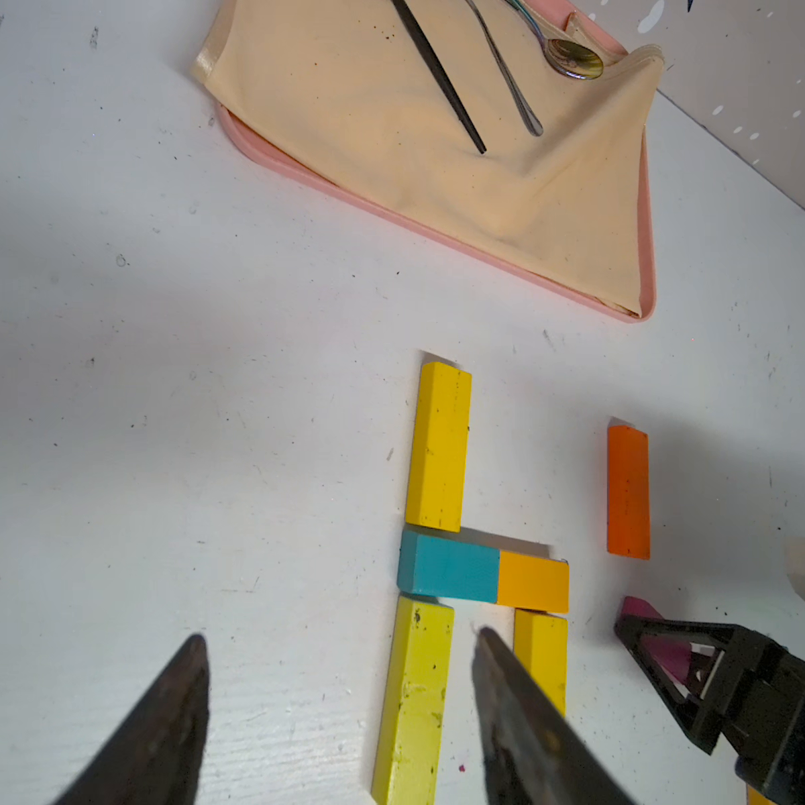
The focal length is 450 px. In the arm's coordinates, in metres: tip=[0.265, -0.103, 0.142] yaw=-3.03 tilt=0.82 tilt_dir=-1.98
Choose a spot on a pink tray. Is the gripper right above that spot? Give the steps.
Pink tray: pixel (261, 152)
Going straight down, the gripper lands at: (206, 569)
Offset right in the image ≈ 0.015 m
Offset up in the image ≈ 0.202 m
Image right, in the arm's axes = (cos(yaw), sin(yaw)) = (cos(-3.03), sin(-3.03)) = (-0.994, -0.111)
Image up, in the arm's axes = (-sin(yaw), cos(yaw)) = (0.111, -0.994)
Move = offset right × image right + offset up × image up = 0.015 × (-0.994, -0.111) + 0.202 × (0.111, -0.994) = (0.008, -0.202) m
Goal = tip + move = (0.265, -0.103) + (0.008, -0.202) = (0.273, -0.305) m
Distance to move = √(0.008² + (-0.202)²) = 0.202 m
Lined up (within 0.02 m)? 0.202 ≥ 0.02, so no
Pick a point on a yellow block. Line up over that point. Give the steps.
Yellow block: pixel (404, 781)
Going straight down, the gripper lands at: (206, 569)
Offset right in the image ≈ 0.097 m
Offset up in the image ≈ -0.095 m
Image right, in the arm's axes = (cos(yaw), sin(yaw)) = (cos(-3.03), sin(-3.03)) = (-0.994, -0.111)
Image up, in the arm's axes = (-sin(yaw), cos(yaw)) = (0.111, -0.994)
Move = offset right × image right + offset up × image up = 0.097 × (-0.994, -0.111) + (-0.095) × (0.111, -0.994) = (-0.107, 0.084) m
Goal = tip + move = (0.265, -0.103) + (-0.107, 0.084) = (0.158, -0.019) m
Distance to move = √((-0.107)² + 0.084²) = 0.136 m
Lined up to begin with (within 0.02 m)? 0.136 ≥ 0.02, so no
